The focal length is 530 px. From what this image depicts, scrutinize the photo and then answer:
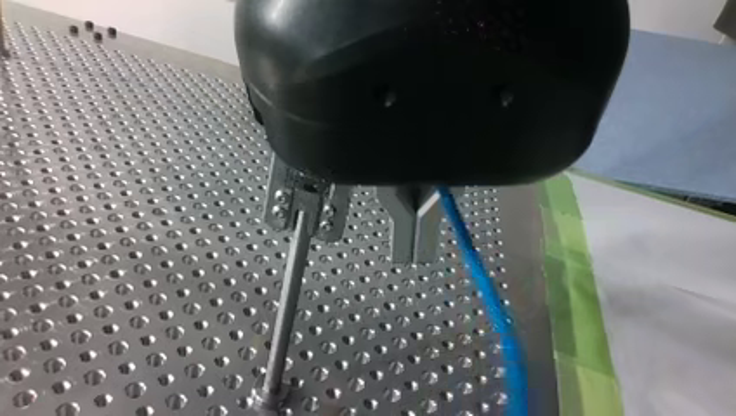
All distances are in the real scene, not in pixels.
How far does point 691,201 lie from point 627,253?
234 millimetres

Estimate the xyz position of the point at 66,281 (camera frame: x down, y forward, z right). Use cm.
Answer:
(3.2, 29.6, -17.2)

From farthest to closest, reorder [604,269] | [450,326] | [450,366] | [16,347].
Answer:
[604,269] → [450,326] → [450,366] → [16,347]

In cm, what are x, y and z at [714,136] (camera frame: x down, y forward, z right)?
(-12.5, 74.5, 47.9)

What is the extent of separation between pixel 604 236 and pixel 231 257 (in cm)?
35.3

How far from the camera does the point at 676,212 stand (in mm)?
609

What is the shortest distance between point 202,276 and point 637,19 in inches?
45.91

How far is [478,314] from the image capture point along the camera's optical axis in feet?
1.188

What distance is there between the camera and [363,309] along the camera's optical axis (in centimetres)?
33.3

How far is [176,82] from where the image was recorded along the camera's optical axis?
57.0 cm

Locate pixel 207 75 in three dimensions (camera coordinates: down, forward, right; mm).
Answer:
(-171, 608, -191)

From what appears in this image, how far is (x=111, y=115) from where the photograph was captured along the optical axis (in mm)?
473

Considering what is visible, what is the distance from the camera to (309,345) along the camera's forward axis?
0.975 feet

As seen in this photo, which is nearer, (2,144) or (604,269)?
(2,144)

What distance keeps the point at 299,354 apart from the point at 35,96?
36.5 centimetres

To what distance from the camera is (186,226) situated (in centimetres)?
36.3

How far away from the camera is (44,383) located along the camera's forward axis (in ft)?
0.789

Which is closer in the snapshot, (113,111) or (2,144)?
(2,144)

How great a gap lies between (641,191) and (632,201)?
0.168 feet

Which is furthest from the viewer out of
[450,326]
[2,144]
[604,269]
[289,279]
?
[604,269]

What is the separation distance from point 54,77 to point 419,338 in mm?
438

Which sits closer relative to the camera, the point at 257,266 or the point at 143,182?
the point at 257,266

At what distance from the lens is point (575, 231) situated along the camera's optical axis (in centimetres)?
49.5
